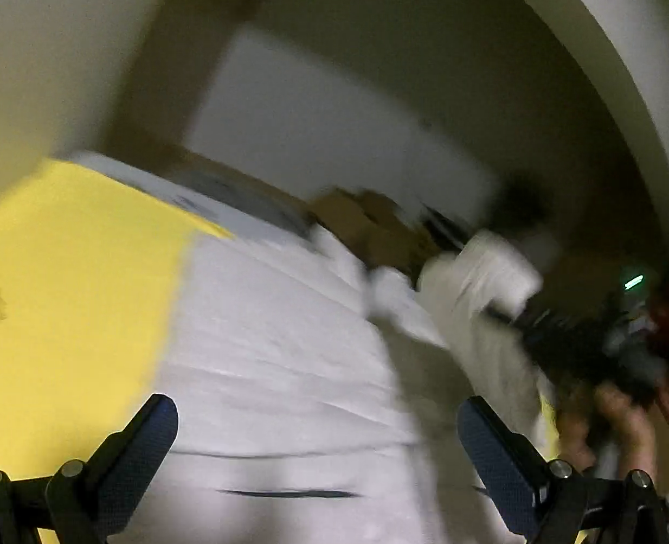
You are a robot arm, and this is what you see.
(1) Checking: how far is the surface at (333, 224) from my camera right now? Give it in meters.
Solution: roughly 1.484 m
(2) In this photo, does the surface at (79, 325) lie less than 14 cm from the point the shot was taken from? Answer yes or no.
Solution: no
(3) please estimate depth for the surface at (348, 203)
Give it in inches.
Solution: roughly 59.5 in
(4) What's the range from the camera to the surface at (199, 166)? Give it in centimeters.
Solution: roughly 173.8 cm
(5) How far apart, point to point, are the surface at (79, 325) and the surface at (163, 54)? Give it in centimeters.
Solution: roughly 86.4 cm
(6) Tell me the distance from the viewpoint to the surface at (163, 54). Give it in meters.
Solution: roughly 0.733 m
